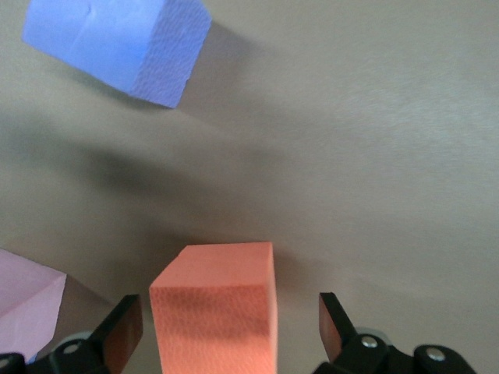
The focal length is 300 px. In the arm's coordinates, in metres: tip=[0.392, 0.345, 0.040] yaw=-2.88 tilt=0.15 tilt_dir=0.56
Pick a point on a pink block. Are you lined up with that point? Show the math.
Pink block: pixel (32, 287)
Where the gripper would land: (231, 297)
Error right in the image ~ -0.136 m
Error up in the image ~ -0.010 m, ignoring height (the point only appears above the landing spot because of the viewpoint)
Image right, in the arm's axes = (cos(yaw), sin(yaw)) = (cos(-2.88), sin(-2.88)) = (-0.966, -0.259)
Image up, in the arm's axes = (-sin(yaw), cos(yaw)) = (0.259, -0.966)
Move = error right * image right + error up * image up = -0.136 * (-0.966, -0.259) + (-0.010) * (0.259, -0.966) = (0.129, 0.045) m
Goal = tip + move = (0.392, 0.345) + (0.129, 0.045) = (0.521, 0.390) m
Distance to move = sqrt(0.129**2 + 0.045**2) = 0.137 m
Lined up (within 0.02 m)? 0.137 >= 0.02, so no
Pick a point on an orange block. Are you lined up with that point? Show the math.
Orange block: pixel (214, 303)
Where the gripper would land: (231, 297)
Error right in the image ~ -0.004 m
Error up in the image ~ 0.009 m
Image right, in the arm's axes = (cos(yaw), sin(yaw)) = (cos(-2.88), sin(-2.88)) = (-0.966, -0.259)
Image up, in the arm's axes = (-sin(yaw), cos(yaw)) = (0.259, -0.966)
Move = error right * image right + error up * image up = -0.004 * (-0.966, -0.259) + 0.009 * (0.259, -0.966) = (0.006, -0.008) m
Goal = tip + move = (0.392, 0.345) + (0.006, -0.008) = (0.398, 0.337) m
Distance to move = sqrt(0.006**2 + (-0.008)**2) = 0.010 m
Lined up (within 0.02 m)? 0.010 < 0.02, so yes
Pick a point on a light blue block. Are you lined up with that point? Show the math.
Light blue block: pixel (139, 46)
Where the gripper would land: (231, 297)
Error right in the image ~ -0.035 m
Error up in the image ~ 0.126 m
Image right, in the arm's axes = (cos(yaw), sin(yaw)) = (cos(-2.88), sin(-2.88)) = (-0.966, -0.259)
Image up, in the arm's axes = (-sin(yaw), cos(yaw)) = (0.259, -0.966)
Move = error right * image right + error up * image up = -0.035 * (-0.966, -0.259) + 0.126 * (0.259, -0.966) = (0.066, -0.113) m
Goal = tip + move = (0.392, 0.345) + (0.066, -0.113) = (0.458, 0.232) m
Distance to move = sqrt(0.066**2 + (-0.113)**2) = 0.131 m
Lined up (within 0.02 m)? 0.131 >= 0.02, so no
